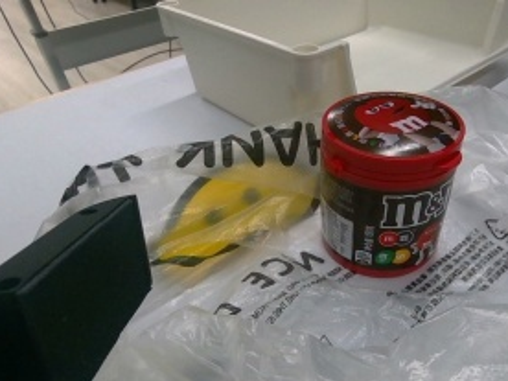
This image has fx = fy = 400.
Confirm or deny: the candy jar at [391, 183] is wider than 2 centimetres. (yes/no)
yes
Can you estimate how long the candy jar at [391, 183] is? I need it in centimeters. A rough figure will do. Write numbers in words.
nine centimetres
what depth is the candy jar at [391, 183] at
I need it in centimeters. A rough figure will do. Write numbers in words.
seventeen centimetres
